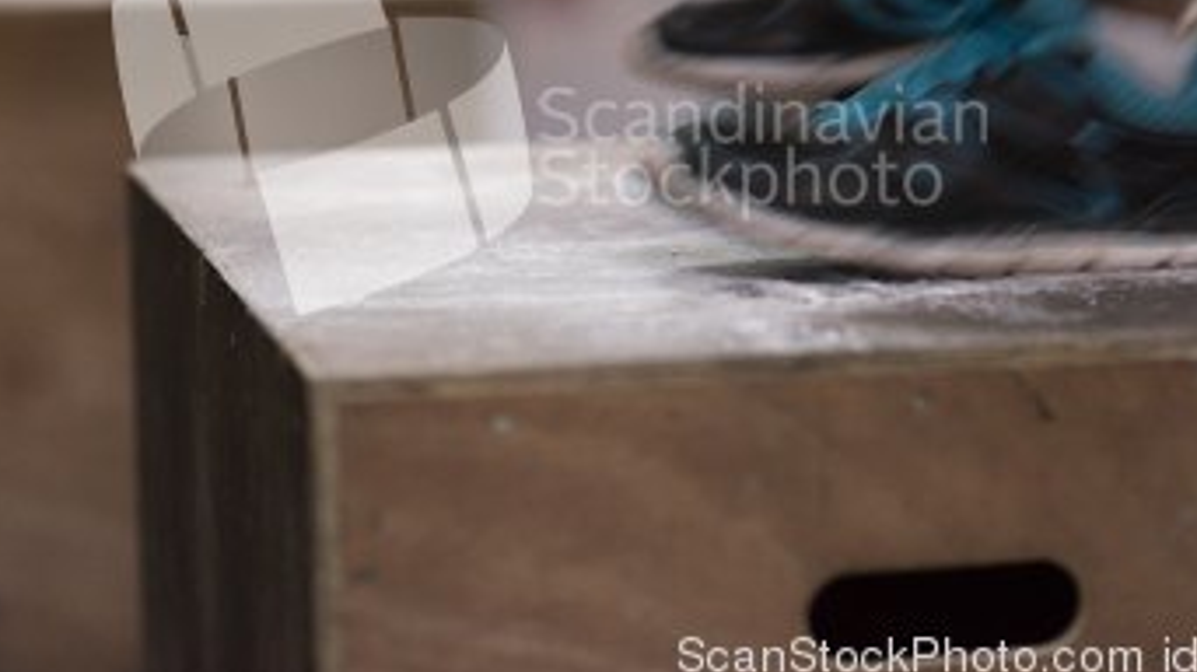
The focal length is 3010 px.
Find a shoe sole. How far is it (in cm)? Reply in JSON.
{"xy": [967, 250], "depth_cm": 126.8}
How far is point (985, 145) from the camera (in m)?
1.265
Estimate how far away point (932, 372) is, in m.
1.156
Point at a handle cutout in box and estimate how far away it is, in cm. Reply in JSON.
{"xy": [950, 607], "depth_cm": 134.5}
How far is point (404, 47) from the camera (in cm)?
198.3
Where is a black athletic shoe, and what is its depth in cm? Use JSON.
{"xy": [995, 148], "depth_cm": 126.6}
